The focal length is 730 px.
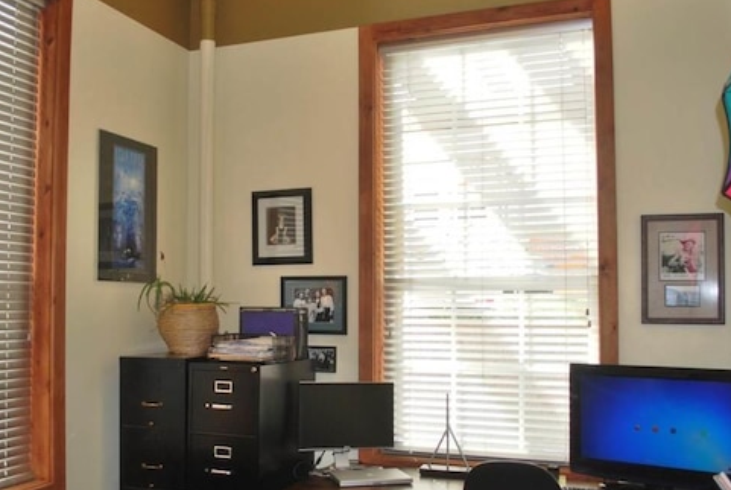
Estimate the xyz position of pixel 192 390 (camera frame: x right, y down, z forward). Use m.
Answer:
(-0.77, 0.64, 3.18)

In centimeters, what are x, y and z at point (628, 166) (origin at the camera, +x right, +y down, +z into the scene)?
(117, -35, 335)

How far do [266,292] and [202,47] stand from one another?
1.39 metres

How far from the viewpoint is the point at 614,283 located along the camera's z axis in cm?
330

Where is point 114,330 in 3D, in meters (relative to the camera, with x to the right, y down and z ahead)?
(-1.18, 0.40, 3.36)

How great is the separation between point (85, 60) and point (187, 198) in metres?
0.97

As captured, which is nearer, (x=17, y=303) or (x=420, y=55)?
(x=17, y=303)

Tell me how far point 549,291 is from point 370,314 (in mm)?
860

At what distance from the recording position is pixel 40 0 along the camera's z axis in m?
3.06

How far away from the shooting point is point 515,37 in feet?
11.8

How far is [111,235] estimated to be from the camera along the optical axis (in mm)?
3346

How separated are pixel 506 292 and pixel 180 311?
1.54 meters

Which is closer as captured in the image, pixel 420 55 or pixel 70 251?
pixel 70 251

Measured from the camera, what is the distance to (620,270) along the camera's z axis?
3319 millimetres

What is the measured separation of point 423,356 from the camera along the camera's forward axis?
11.8 feet

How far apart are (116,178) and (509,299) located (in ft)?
6.38

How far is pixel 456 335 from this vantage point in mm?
3554

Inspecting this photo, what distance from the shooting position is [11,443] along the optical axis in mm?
2838

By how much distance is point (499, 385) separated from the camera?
3.46 metres

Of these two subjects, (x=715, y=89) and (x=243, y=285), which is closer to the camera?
(x=715, y=89)

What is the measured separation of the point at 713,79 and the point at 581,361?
1.35 m
